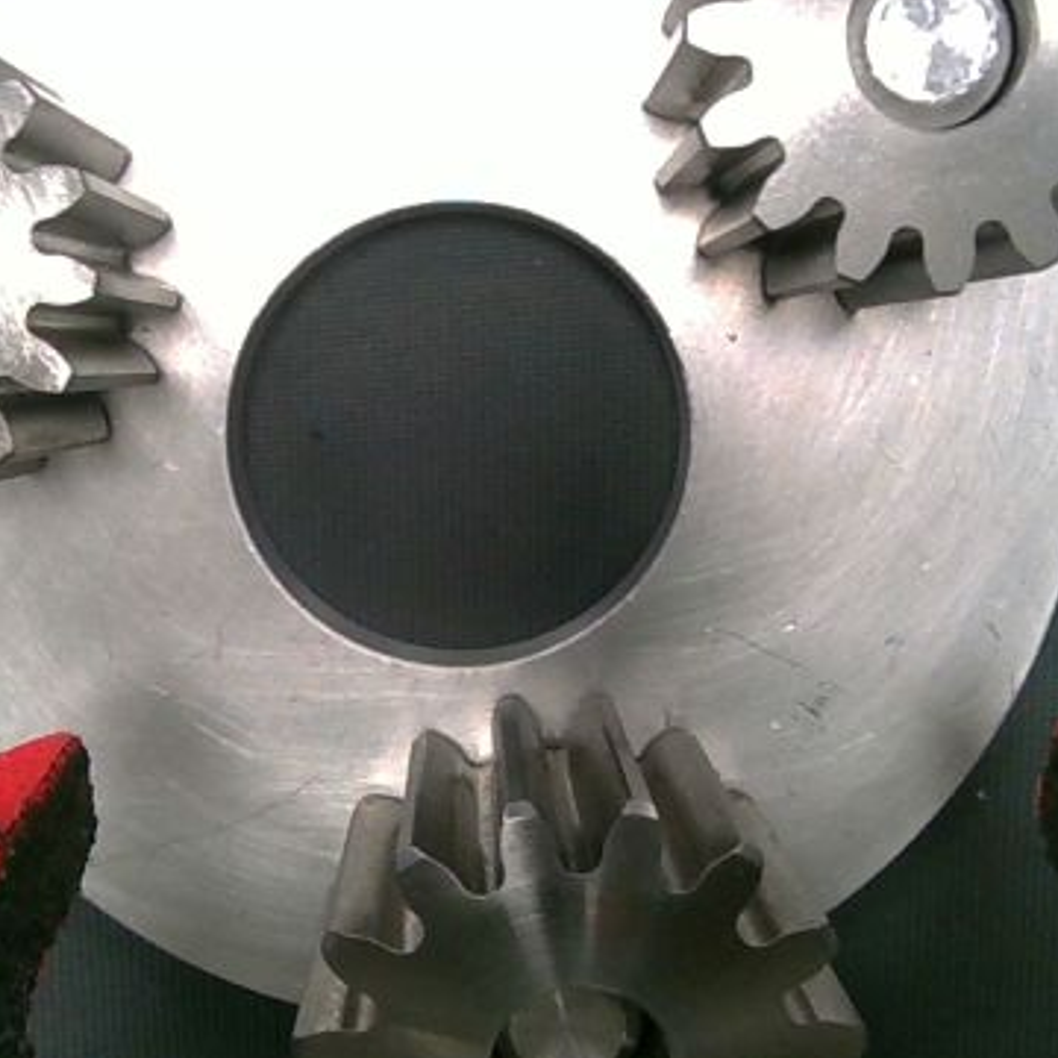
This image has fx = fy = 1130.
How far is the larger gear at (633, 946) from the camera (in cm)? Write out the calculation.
Real size ≈ 4.5 cm
Edges: (321, 946), (836, 946)
Size in pixels = 836 − 321 = 515 px
Depth = focal length × real size / size in pixels = 1130 × 4.5 / 515 = 9.9 cm
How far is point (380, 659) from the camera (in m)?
0.127
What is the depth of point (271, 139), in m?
0.120
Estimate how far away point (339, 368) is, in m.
0.128
